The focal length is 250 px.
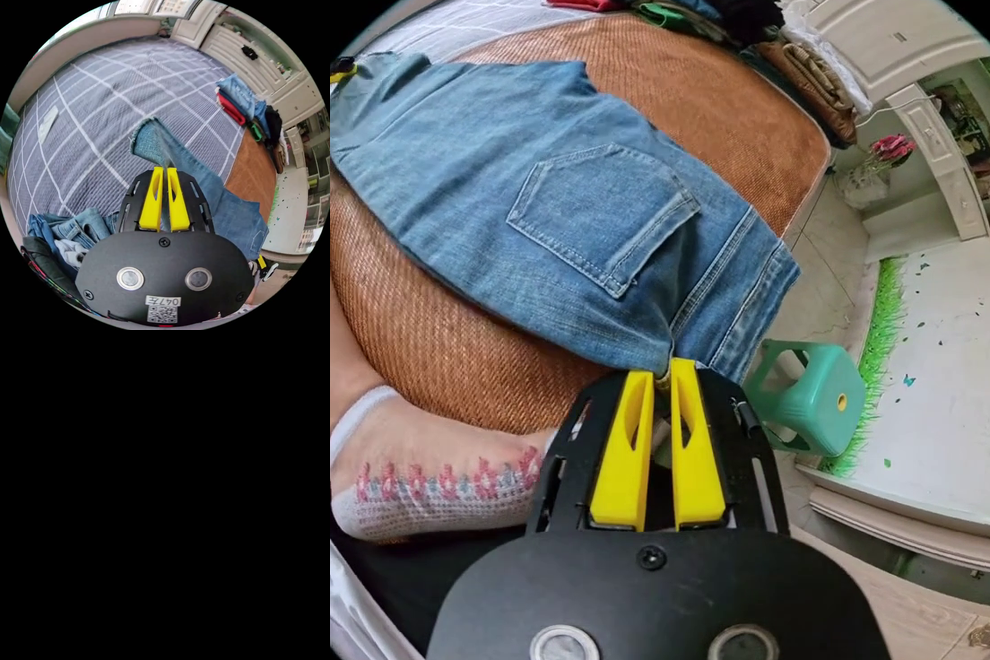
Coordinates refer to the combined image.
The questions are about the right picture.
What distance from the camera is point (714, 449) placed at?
2.81 inches

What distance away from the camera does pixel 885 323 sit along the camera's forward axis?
0.986 meters

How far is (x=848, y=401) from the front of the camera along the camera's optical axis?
2.067 feet

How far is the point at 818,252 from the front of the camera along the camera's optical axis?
1153 millimetres

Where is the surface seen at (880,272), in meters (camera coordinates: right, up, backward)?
(1.346, 0.416, -1.196)

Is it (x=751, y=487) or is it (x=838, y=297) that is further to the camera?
(x=838, y=297)

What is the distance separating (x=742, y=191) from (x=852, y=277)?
1411mm

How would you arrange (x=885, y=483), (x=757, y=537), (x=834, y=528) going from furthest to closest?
(x=834, y=528), (x=885, y=483), (x=757, y=537)

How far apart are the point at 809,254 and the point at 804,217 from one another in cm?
21.0

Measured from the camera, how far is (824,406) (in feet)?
1.924

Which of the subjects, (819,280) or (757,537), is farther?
(819,280)

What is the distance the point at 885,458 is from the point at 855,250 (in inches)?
51.09

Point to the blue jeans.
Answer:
[508, 189]

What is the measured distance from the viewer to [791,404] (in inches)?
24.22

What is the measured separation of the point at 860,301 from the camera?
1.208 metres

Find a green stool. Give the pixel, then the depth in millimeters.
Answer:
(804, 399), 592 millimeters

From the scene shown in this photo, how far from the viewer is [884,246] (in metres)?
1.270

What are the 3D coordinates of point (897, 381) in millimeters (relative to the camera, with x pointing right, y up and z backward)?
(1001, -176, -760)

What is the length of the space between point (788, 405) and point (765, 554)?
69.3 cm

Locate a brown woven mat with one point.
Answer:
[436, 350]
